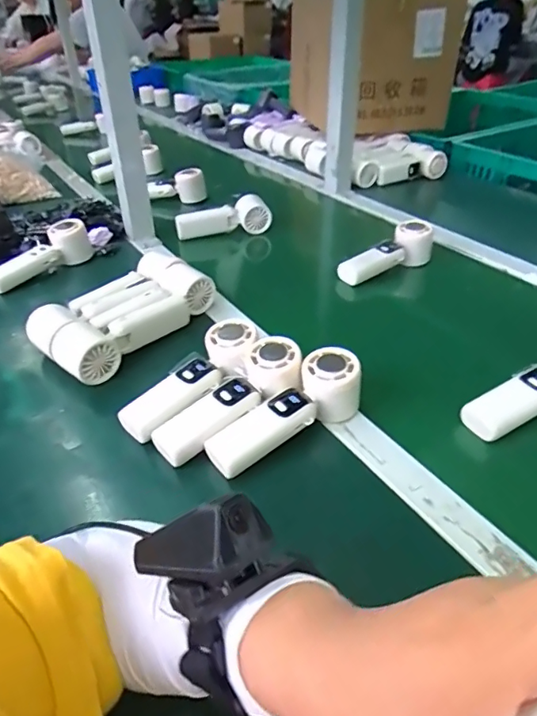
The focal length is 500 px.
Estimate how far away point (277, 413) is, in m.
0.46
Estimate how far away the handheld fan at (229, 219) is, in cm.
90.1
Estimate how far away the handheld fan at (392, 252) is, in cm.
77.1
